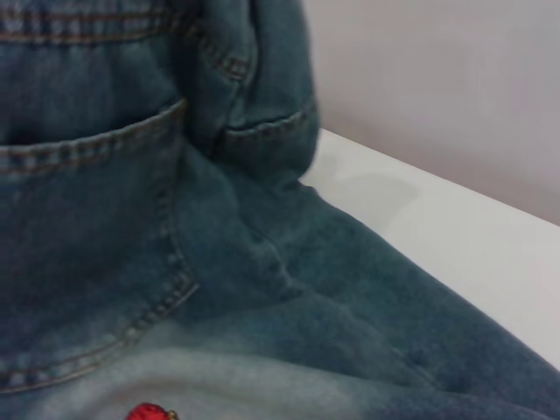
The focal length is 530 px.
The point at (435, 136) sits 397 mm from the camera.
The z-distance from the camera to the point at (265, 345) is 239 mm.
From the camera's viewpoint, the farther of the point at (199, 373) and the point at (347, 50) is the point at (347, 50).
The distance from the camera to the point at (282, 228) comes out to 307 mm.
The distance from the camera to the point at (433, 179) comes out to 378 mm.
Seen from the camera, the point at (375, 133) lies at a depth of 444 mm.
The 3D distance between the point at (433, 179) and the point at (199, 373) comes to 228 mm.
